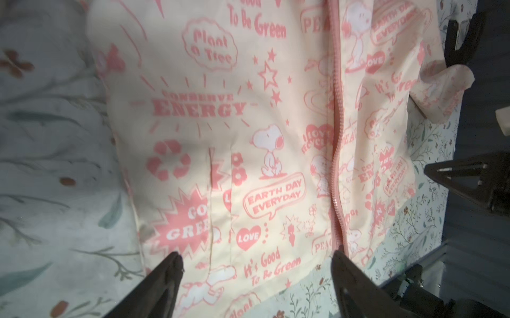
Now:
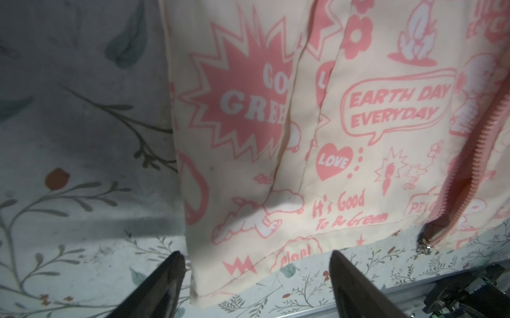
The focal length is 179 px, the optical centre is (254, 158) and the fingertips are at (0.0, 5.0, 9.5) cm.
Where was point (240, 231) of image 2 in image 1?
[191, 306]
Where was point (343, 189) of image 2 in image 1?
[262, 251]
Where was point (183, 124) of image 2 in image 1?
[147, 253]
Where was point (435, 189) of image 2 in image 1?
[327, 230]
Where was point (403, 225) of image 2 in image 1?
[318, 260]
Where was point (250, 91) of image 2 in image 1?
[182, 225]
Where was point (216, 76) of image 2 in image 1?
[162, 228]
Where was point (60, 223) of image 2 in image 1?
out of view
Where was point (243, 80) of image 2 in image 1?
[176, 223]
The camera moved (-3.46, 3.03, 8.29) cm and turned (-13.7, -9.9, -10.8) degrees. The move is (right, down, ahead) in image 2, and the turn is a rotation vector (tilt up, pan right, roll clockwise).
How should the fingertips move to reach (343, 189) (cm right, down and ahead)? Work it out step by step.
Same point in image 1: (262, 251)
Lens distortion: small
With the camera's turn undone = (262, 251) rotated by (13.7, 9.9, 10.8) degrees = (279, 206)
Shift in x = 279 - 343 = -64 px
Pixels from centre = 279 - 254 = 25 px
Depth = (focal length · move right - pixels from centre · move ahead) / shift = (179 · (-3.46) - 25 · 8.29) / (-64) = (-619.34 - 207.25) / (-64) = -826.59 / (-64) = 12.9 cm
Right of the camera = (x - centre x) · depth / focal length = (343 - 254) · 12.9 / 179 = 6.4 cm
Down from the camera = (y - centre y) · depth / focal length = (189 - 158) · 12.9 / 179 = 2.2 cm
From the fingertips = (right, down, depth) - fingertips = (6.4, 2.2, 12.9) - (0.0, 5.0, 9.5) = (6.4, -2.8, 3.4) cm
Between the fingers? no
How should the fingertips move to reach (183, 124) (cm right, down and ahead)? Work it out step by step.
Same point in image 1: (147, 253)
Lens distortion: small, but non-square pixels can throw off triangulation
Estimated depth ≈ 7.9 cm
Right of the camera = (x - centre x) · depth / focal length = (183 - 254) · 7.9 / 179 = -3.1 cm
Down from the camera = (y - centre y) · depth / focal length = (124 - 158) · 7.9 / 179 = -1.5 cm
From the fingertips = (right, down, depth) - fingertips = (-3.1, -1.5, 7.9) - (0.0, 5.0, 9.5) = (-3.1, -6.5, -1.6) cm
Between the fingers? no
